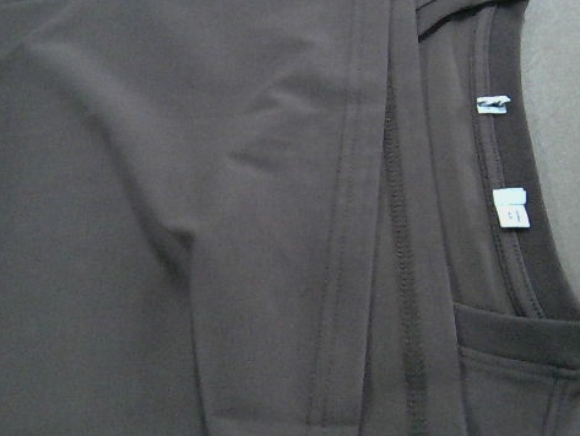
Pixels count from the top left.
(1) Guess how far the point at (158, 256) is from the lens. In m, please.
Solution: 0.274m
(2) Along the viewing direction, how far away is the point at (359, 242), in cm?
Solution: 25.5cm
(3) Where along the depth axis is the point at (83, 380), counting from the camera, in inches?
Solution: 10.0in
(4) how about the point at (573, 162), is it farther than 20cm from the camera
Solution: Yes
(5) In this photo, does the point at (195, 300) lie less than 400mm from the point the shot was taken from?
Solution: Yes
